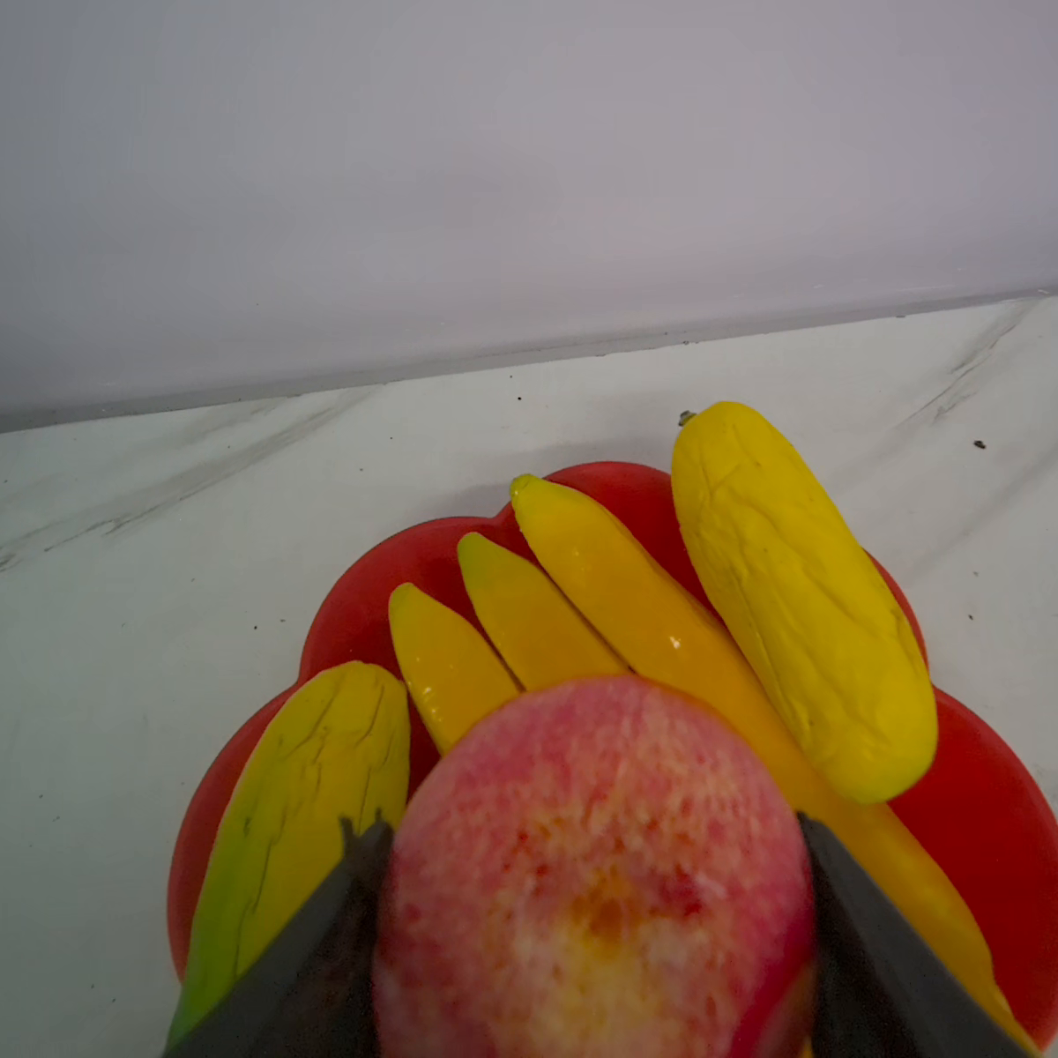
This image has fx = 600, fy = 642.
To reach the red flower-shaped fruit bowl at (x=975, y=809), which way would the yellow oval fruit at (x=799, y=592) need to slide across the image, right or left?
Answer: right
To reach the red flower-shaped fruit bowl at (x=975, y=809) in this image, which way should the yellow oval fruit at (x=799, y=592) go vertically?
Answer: down
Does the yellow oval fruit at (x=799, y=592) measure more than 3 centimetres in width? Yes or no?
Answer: Yes
